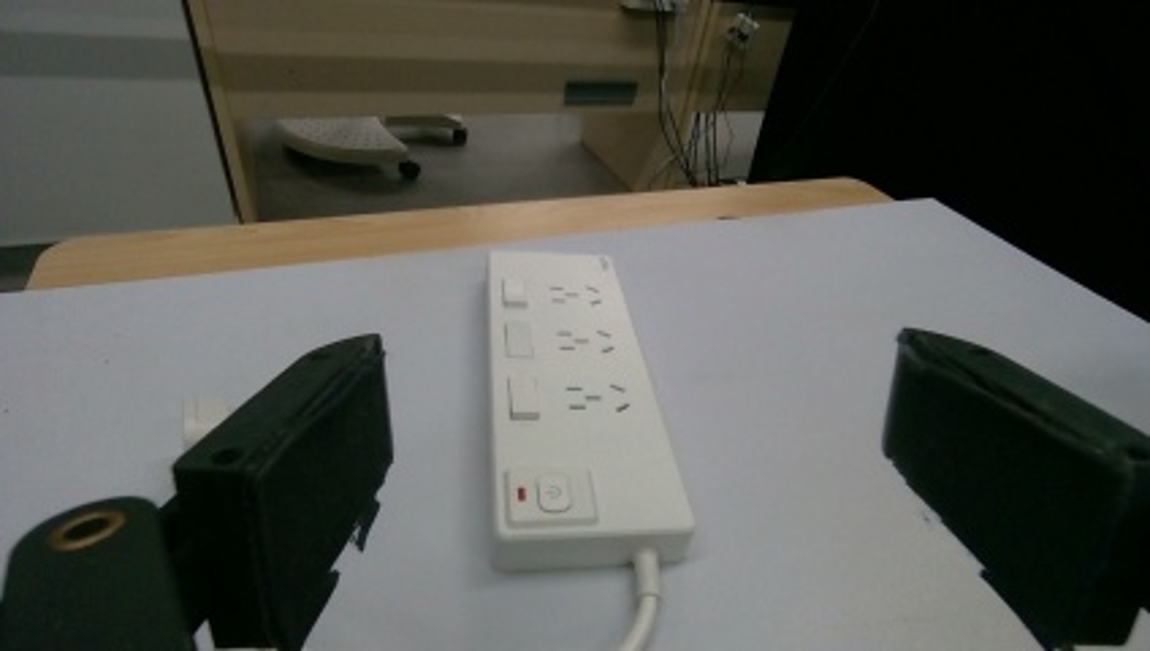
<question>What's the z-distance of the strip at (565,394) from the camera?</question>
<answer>~30.2cm</answer>
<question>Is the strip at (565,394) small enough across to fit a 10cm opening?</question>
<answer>yes</answer>
